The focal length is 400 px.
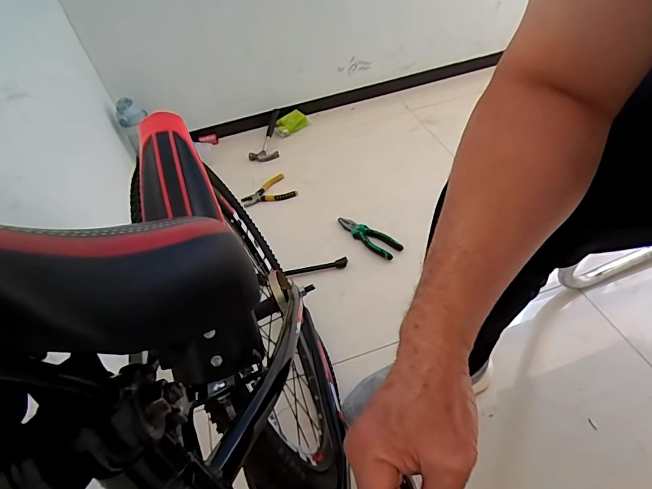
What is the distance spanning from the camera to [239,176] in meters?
1.206

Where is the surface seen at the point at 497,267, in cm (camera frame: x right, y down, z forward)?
(12.2, 1.6, 28.6)

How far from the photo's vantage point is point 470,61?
137.5 cm

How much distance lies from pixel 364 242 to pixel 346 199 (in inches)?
10.31

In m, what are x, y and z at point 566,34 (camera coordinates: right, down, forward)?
(0.150, -0.131, 0.252)

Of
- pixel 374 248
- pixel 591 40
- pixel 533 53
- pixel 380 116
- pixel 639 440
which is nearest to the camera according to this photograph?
pixel 591 40

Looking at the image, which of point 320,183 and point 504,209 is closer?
point 504,209

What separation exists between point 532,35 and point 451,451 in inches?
10.93

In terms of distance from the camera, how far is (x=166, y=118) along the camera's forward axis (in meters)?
0.425

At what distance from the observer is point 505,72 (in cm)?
29.9

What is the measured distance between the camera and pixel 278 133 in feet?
4.341

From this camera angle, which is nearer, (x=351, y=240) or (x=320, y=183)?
(x=351, y=240)

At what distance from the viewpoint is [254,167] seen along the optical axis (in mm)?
1245

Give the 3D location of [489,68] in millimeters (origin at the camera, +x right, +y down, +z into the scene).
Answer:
(566, -608, 1393)

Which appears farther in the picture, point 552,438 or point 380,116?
point 380,116

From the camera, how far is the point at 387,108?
1.383 meters

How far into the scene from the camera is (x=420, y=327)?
283 millimetres

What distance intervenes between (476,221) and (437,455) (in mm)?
153

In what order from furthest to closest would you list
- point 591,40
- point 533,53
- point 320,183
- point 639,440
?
point 320,183 → point 639,440 → point 533,53 → point 591,40

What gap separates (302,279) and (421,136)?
701 millimetres

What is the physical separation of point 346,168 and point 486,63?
630 mm

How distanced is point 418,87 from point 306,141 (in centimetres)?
45.3

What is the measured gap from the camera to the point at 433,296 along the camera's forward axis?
0.929ft
